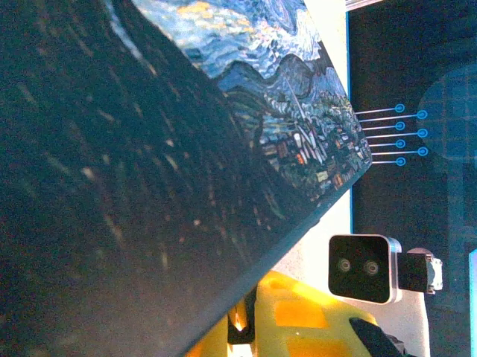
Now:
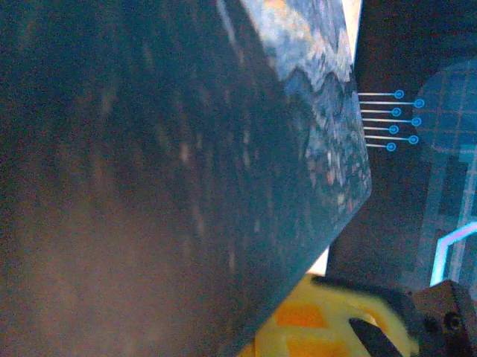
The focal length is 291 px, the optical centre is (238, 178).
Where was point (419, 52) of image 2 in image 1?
[413, 64]
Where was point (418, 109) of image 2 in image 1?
[422, 120]
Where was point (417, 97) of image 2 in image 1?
[419, 109]
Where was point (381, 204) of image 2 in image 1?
[400, 222]
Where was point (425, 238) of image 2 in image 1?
[455, 254]
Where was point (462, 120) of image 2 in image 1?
[470, 126]
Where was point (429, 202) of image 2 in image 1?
[452, 215]
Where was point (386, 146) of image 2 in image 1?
[395, 162]
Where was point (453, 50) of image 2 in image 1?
[447, 58]
